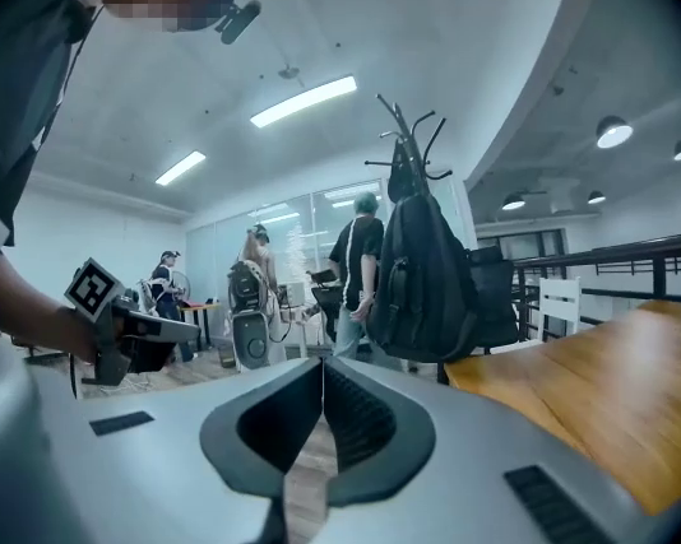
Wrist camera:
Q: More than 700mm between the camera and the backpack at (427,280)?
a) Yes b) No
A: b
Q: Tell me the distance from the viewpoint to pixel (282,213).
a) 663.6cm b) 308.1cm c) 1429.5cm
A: b
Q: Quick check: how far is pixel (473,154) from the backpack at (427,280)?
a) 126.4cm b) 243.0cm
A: b
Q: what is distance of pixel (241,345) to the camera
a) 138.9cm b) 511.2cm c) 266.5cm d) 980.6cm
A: a
